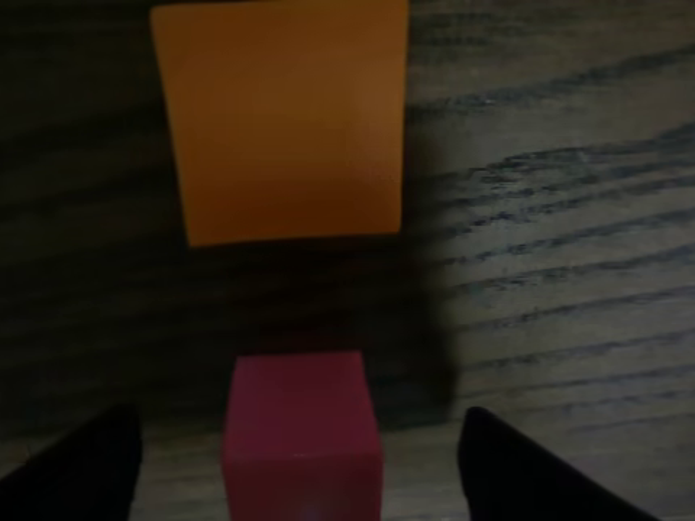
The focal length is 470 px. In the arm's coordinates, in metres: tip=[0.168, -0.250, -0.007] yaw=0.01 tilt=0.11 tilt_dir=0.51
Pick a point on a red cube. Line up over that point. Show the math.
Red cube: at (301, 462)
Going straight down, the gripper lands at: (294, 417)
Error right in the image ≈ 0.000 m
Error up in the image ≈ 0.016 m, after correcting for the viewing angle (in raw pixels, the point is below the landing spot)
Image right, in the arm's axes = (cos(yaw), sin(yaw)) = (cos(0.01), sin(0.01)) = (1.000, 0.010)
Image up, in the arm's axes = (-sin(yaw), cos(yaw)) = (-0.010, 1.000)
Move = error right × image right + error up × image up = 0.000 × (1.000, 0.010) + 0.016 × (-0.010, 1.000) = (0.000, 0.016) m
Goal = tip + move = (0.168, -0.250) + (0.000, 0.016) = (0.168, -0.234) m
Distance to move = √(0.000² + 0.016²) = 0.016 m
Lined up before the move (within 0.02 m)? 0.016 < 0.02, so yes
